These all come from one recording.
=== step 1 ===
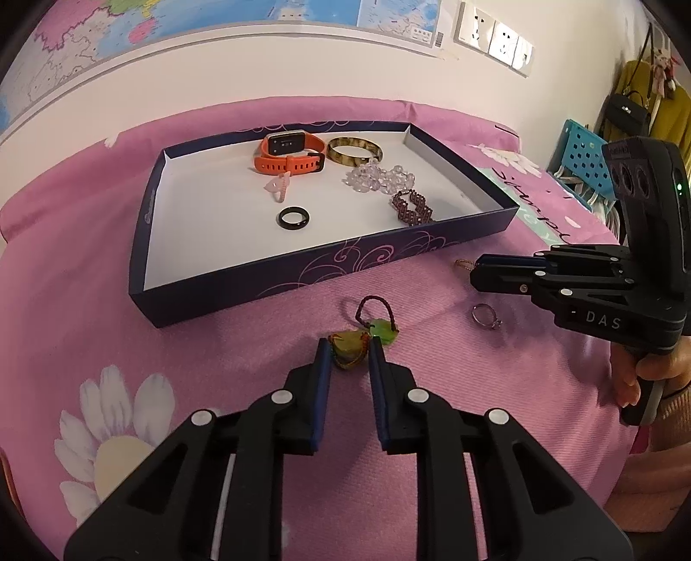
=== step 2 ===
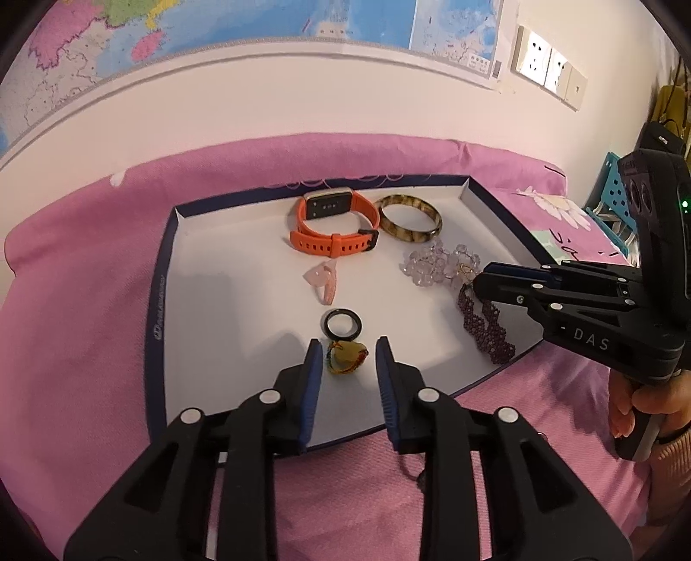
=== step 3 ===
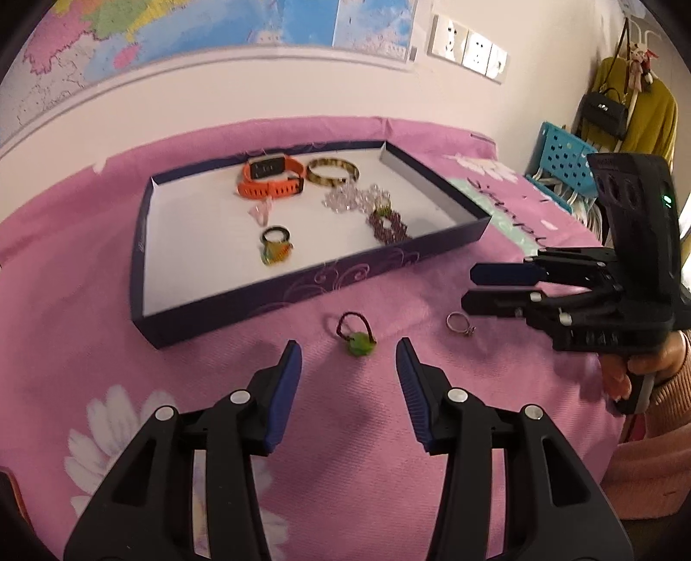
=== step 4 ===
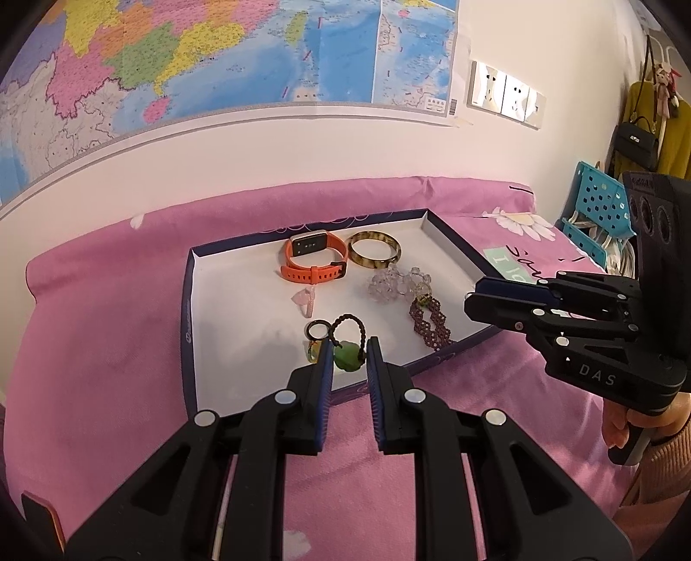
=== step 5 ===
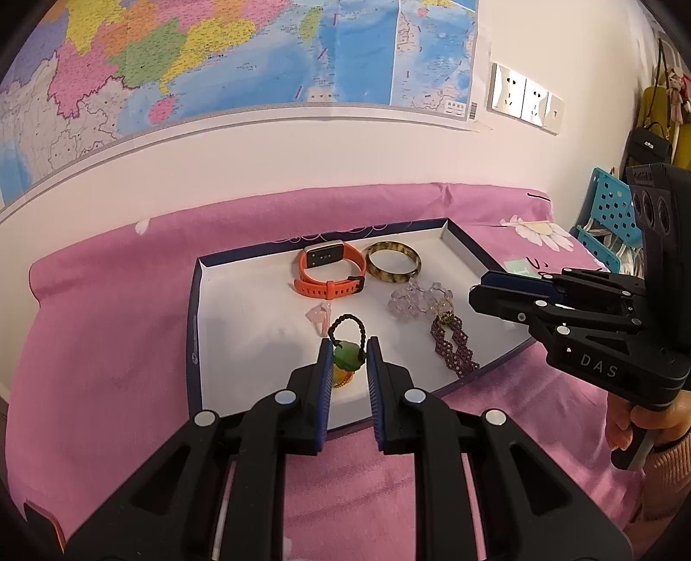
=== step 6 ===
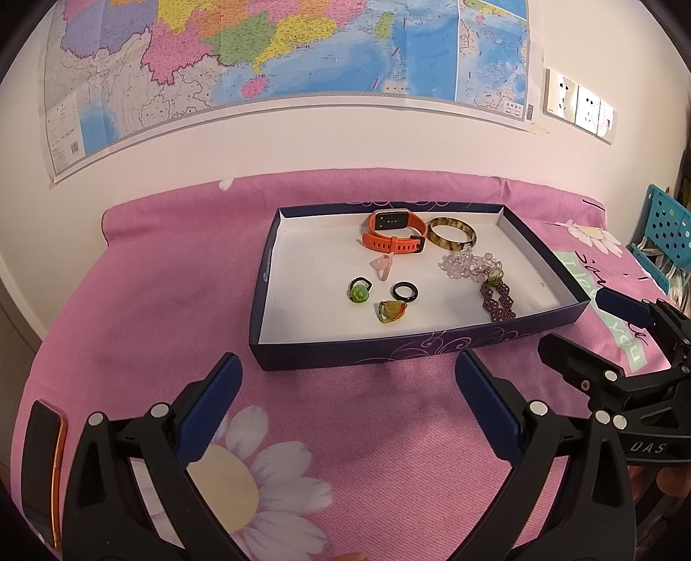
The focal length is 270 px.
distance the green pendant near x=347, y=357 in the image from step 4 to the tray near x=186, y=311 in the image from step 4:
5.9 inches
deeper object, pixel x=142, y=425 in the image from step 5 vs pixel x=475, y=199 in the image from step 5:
pixel x=475, y=199 in the image from step 5
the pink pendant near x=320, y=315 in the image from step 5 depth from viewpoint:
8.9 inches
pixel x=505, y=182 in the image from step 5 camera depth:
17.1 inches
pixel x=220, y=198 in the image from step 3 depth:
9.1 inches
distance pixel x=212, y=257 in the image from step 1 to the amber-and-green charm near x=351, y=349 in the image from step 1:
4.2 inches
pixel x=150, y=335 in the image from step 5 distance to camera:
7.7 inches
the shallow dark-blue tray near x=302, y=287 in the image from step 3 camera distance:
6.2 inches
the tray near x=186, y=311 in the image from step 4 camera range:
7.4 inches
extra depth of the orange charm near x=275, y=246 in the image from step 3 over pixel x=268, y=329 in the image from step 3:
1.3 inches
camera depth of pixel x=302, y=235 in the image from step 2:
7.2 inches
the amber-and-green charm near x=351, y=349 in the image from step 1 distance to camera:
4.8 inches
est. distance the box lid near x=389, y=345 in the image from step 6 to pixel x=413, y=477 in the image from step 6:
3.4 inches
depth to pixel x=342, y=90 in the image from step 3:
12.9 inches
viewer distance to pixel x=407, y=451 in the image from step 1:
2.6 inches
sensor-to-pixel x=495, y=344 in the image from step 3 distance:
6.6 inches
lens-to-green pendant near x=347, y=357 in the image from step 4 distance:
4.8 inches
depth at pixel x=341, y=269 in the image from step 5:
10.8 inches
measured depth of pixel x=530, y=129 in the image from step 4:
16.4 inches
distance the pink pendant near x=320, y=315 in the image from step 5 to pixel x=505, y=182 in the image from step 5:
17.8 inches
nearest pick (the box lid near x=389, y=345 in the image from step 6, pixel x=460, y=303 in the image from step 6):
the box lid near x=389, y=345 in the image from step 6
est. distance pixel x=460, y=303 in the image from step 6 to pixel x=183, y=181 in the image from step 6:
16.4 inches
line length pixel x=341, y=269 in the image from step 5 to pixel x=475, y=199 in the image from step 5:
11.5 inches
